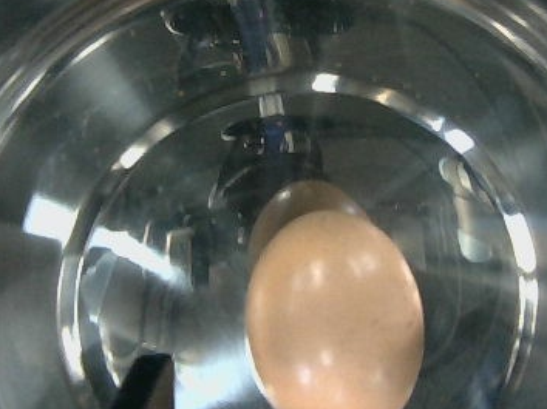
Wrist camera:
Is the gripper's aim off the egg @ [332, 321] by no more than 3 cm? Yes
